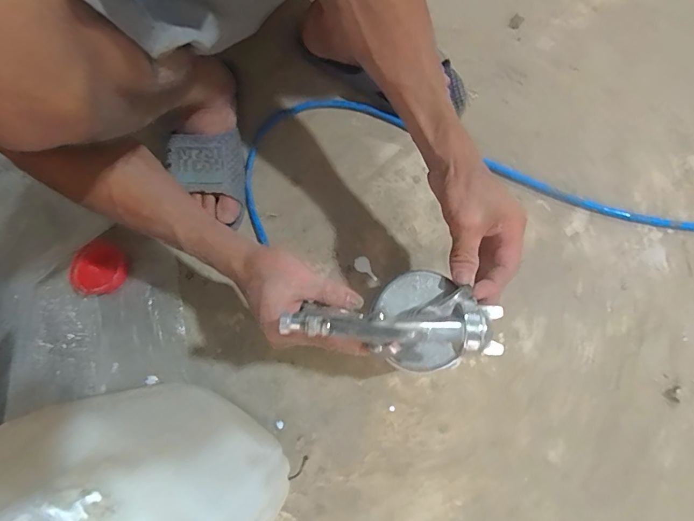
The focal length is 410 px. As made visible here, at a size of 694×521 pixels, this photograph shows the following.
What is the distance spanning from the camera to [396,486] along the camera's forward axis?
479 millimetres

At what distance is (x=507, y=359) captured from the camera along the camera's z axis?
49.5 cm

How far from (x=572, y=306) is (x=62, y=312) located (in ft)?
2.120

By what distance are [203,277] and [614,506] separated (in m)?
0.551

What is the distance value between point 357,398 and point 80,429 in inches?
11.78

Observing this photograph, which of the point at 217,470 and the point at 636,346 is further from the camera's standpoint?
the point at 636,346

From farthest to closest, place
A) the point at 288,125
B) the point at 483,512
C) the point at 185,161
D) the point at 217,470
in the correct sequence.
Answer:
the point at 288,125
the point at 185,161
the point at 483,512
the point at 217,470

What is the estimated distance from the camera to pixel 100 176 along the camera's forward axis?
35.9cm

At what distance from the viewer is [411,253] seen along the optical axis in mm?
529

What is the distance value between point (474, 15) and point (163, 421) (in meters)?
0.643

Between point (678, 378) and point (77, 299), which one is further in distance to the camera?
point (77, 299)

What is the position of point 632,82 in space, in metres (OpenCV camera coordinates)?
(0.384, -0.240, 0.558)

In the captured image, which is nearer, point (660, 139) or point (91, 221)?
point (660, 139)

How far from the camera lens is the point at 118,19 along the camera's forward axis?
0.773ft

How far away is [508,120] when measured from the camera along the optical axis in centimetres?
56.2

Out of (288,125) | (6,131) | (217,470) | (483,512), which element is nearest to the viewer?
(6,131)

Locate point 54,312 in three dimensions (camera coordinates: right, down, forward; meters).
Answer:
(-0.379, 0.068, 0.538)

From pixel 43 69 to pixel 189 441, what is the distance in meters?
0.279

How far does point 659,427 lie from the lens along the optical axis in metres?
0.472

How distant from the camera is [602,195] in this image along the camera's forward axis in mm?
523

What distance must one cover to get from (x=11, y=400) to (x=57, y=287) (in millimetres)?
150

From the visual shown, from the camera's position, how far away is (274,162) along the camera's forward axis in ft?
1.881

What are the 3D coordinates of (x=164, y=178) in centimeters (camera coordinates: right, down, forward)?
(-17.0, -7.6, 38.8)
